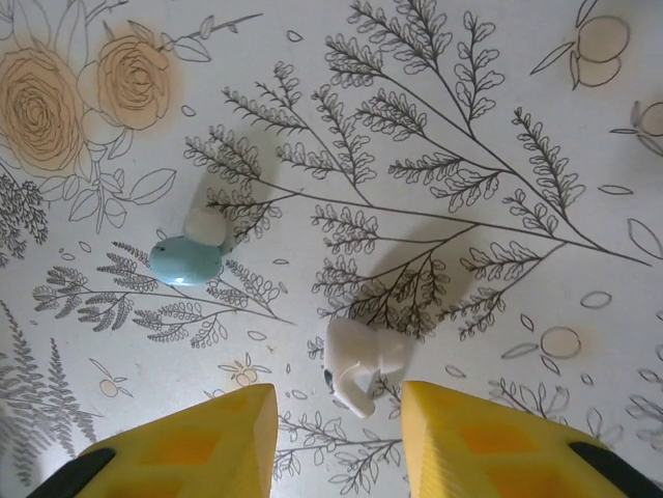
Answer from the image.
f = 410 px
distant one of pixel (577, 107), pixel (263, 182): pixel (263, 182)
larger camera distance pixel (265, 429) or pixel (240, 237): pixel (240, 237)
the pale blue earbud at (185, 256) range from camera: 0.114 m
lens-to-white earbud at (363, 365) distance: 0.113 m
